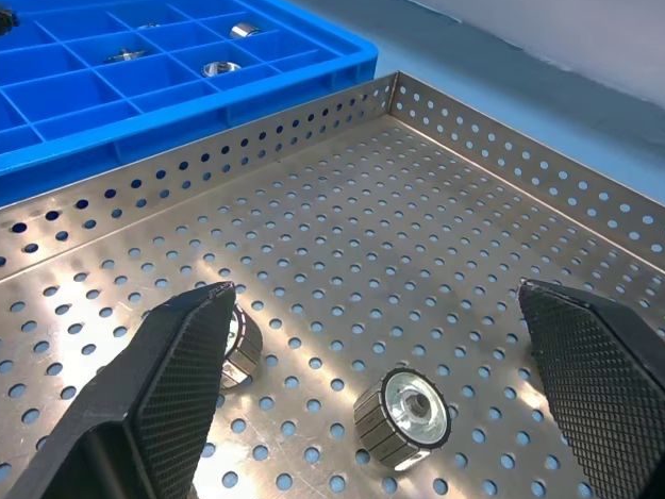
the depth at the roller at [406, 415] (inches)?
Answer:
7.1 in
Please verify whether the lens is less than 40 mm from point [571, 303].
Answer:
No
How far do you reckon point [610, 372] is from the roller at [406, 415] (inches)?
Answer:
4.7 in
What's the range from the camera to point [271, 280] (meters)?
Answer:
0.261 m
